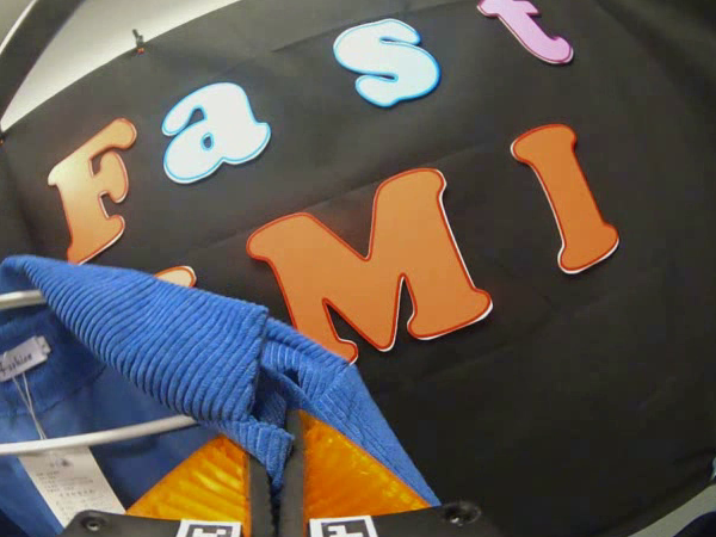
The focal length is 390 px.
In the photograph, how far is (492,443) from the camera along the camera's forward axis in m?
0.665

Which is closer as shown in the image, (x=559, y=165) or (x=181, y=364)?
(x=181, y=364)

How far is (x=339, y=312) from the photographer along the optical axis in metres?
0.670

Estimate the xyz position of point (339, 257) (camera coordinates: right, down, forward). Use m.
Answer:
(-0.032, -0.022, 0.673)

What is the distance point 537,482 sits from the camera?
2.185ft

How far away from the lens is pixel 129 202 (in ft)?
2.303

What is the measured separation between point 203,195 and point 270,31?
514mm

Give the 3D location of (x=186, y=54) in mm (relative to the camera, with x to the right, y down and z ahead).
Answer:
(-411, -634, 770)

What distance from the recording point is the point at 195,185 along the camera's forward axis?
0.702 meters

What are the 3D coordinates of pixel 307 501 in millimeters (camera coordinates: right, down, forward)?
(-9, 72, 85)

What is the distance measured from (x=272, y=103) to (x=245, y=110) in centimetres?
6.2

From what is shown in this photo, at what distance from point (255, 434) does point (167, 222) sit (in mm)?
698

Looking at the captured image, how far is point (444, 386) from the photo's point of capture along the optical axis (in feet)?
2.176

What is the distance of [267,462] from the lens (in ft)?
0.332

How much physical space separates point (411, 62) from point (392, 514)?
0.858m

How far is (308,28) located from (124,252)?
2.418 ft

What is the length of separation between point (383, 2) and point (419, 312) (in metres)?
0.839

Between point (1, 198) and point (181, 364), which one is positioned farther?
point (1, 198)

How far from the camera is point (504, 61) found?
69.7 centimetres

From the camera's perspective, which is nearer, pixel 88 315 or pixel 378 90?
pixel 88 315

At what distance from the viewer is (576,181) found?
66.5cm
